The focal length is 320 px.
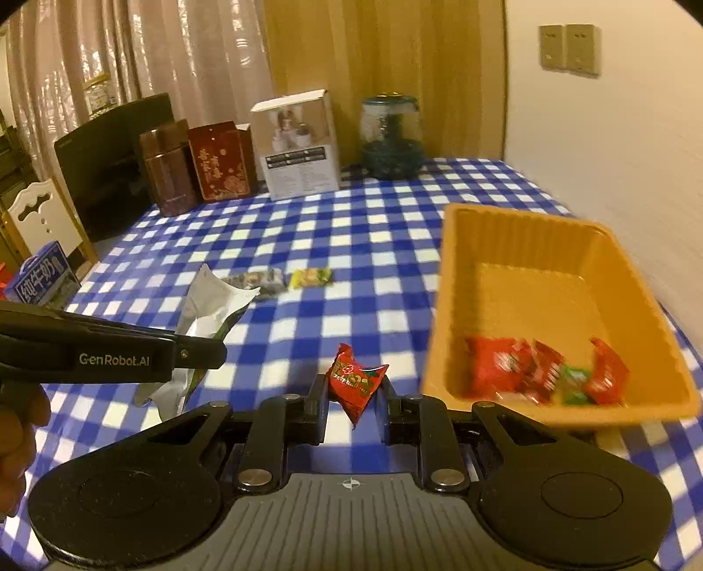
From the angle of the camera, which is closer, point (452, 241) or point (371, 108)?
point (452, 241)

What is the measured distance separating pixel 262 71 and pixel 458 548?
1594 millimetres

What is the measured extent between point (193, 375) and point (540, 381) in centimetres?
24.8

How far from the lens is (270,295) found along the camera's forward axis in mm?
369

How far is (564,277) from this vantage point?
336mm

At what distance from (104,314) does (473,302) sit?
1.578ft

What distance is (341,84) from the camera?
0.566m

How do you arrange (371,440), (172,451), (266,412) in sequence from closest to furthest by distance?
(172,451) < (266,412) < (371,440)

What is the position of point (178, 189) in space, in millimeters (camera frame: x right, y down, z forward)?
(-350, -234, 579)

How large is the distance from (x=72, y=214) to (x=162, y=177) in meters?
1.071

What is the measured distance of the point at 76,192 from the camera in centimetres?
70.6

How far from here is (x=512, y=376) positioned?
226 millimetres

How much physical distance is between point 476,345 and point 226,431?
221 mm

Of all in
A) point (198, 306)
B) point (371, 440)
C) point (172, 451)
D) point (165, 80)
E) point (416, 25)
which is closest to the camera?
point (172, 451)

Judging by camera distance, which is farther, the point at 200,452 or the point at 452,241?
the point at 452,241

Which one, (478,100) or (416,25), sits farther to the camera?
(478,100)

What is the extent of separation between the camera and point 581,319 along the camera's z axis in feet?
0.928

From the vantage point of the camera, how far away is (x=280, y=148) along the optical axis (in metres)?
0.528

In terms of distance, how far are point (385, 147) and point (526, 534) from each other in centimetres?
61.3

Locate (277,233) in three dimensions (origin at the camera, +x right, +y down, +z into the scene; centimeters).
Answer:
(-10.9, -10.7, 48.6)

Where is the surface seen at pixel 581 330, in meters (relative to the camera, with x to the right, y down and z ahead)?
(0.235, 0.027, 0.273)

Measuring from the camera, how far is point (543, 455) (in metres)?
0.058

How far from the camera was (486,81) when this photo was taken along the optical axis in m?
0.555
